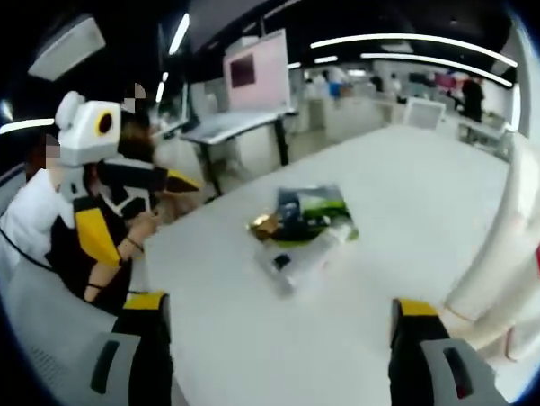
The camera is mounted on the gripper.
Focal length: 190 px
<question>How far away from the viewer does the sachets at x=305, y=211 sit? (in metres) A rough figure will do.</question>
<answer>About 0.31 metres from the camera.</answer>
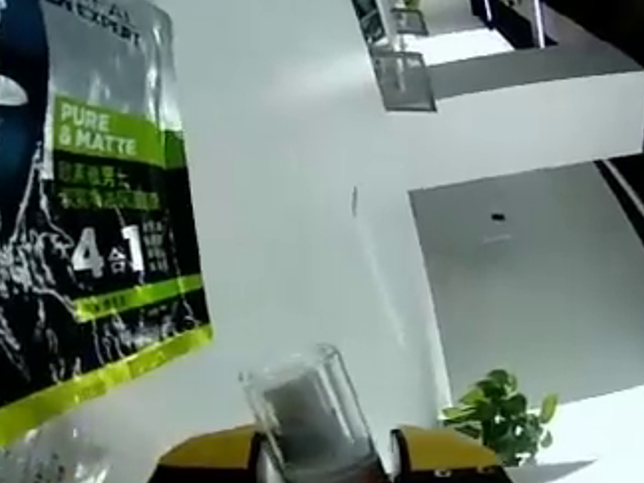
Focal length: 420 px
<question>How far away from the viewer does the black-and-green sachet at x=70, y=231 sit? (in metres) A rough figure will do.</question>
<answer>About 0.11 metres from the camera.</answer>
